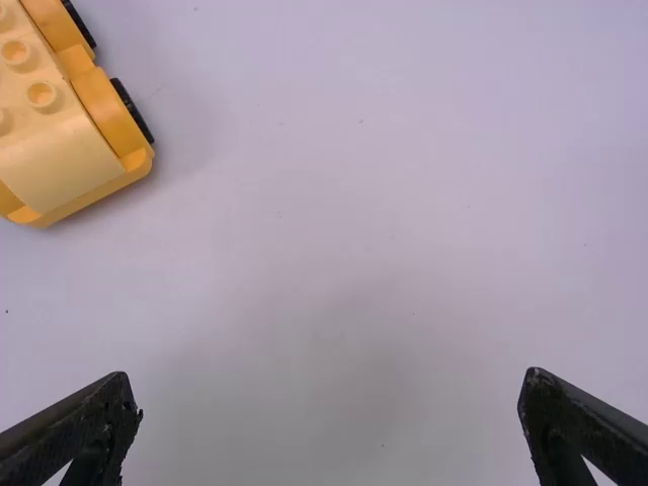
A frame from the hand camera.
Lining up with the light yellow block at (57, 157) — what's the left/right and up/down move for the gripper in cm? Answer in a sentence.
Move 8.6 cm to the left and 4.4 cm up.
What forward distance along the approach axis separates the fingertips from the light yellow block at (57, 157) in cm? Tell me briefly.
5.4 cm or so.
